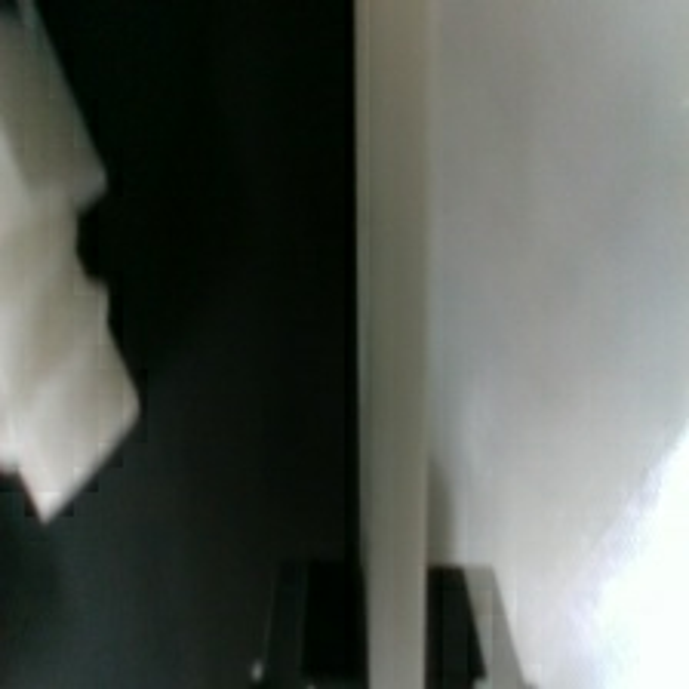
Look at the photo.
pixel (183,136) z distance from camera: 98 mm.
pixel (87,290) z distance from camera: 87 mm.
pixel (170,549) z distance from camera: 108 mm.
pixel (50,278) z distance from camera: 82 mm.
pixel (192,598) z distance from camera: 110 mm.
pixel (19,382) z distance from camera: 80 mm.
